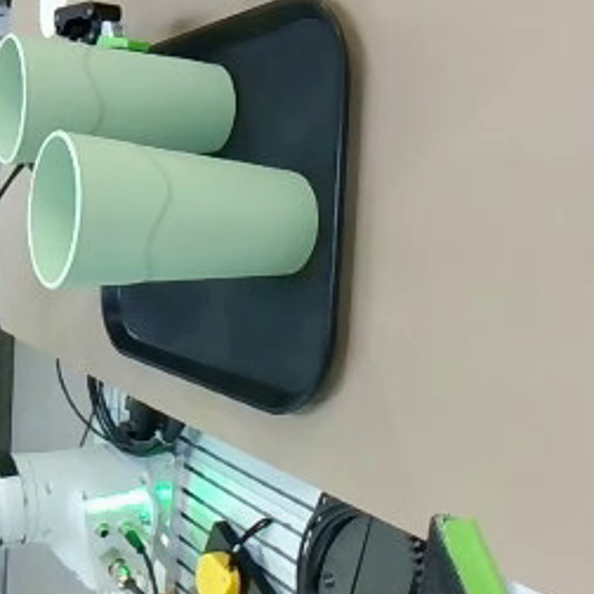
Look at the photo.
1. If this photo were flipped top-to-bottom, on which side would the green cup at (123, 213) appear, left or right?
Left
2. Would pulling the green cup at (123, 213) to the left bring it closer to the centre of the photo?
No
